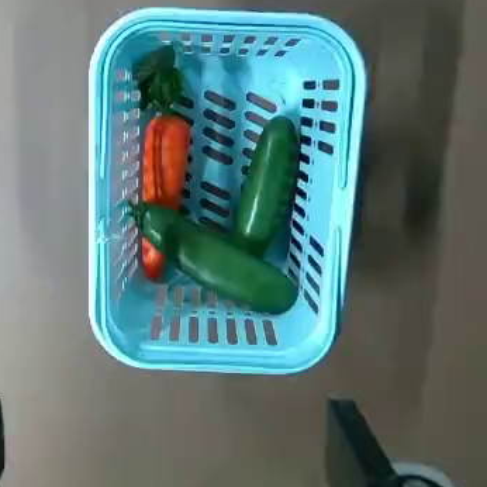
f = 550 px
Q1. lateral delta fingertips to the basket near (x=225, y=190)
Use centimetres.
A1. Right by 3.6 centimeters.

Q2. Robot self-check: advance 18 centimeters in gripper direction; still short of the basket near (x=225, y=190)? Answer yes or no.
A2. Yes.

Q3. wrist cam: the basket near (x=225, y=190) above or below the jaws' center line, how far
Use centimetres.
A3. Up by 2.9 centimeters.

